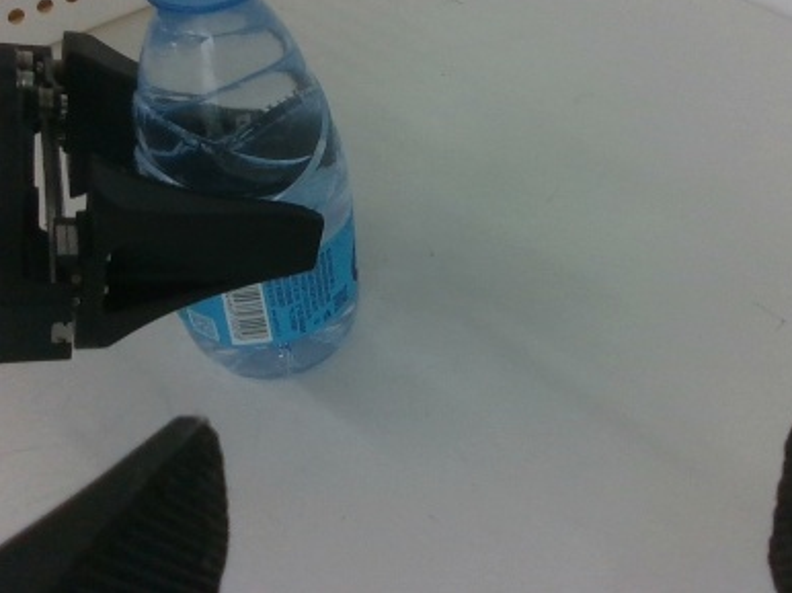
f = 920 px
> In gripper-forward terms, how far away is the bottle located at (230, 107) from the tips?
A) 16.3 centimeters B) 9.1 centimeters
A
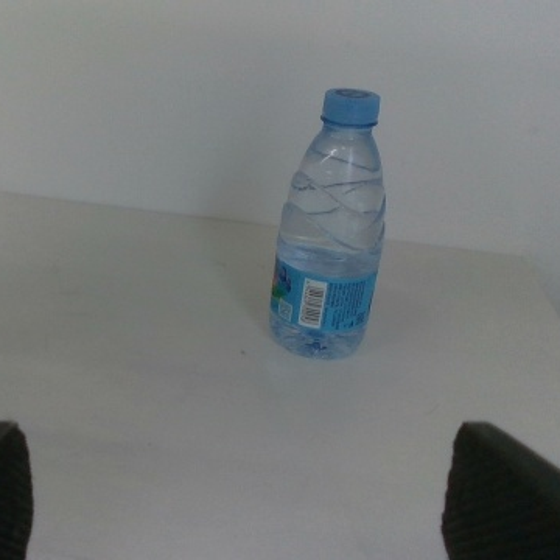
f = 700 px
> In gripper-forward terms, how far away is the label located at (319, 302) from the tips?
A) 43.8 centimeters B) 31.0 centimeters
B
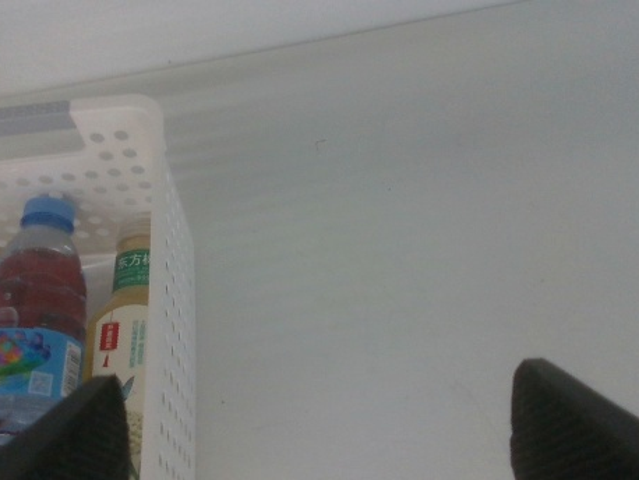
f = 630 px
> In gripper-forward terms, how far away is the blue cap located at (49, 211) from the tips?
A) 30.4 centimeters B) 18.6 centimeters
A
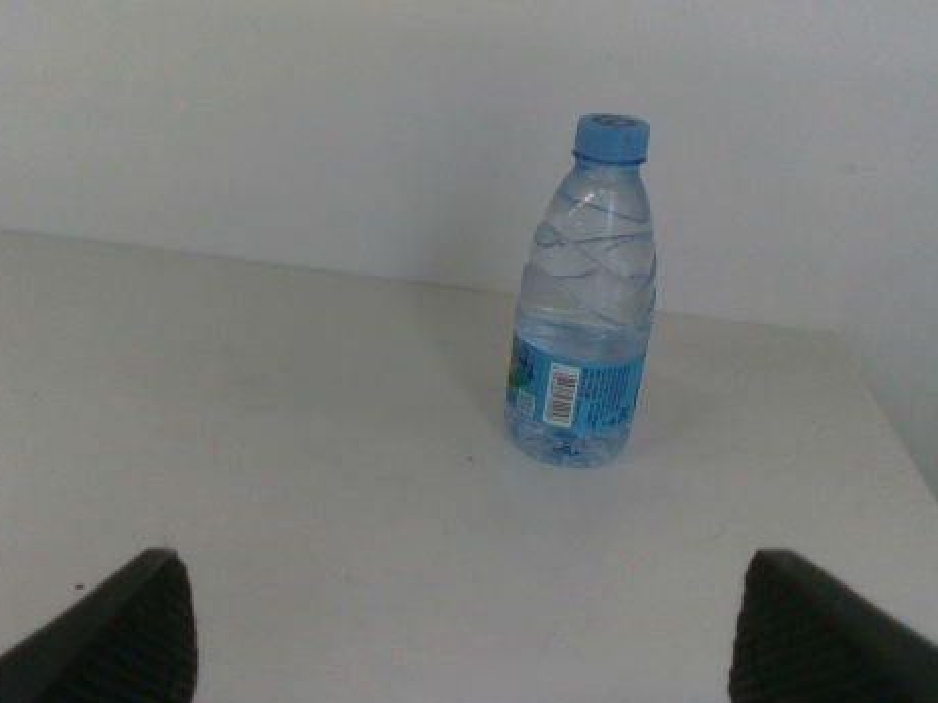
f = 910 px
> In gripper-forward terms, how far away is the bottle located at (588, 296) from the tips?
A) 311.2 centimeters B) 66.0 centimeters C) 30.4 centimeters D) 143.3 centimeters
C
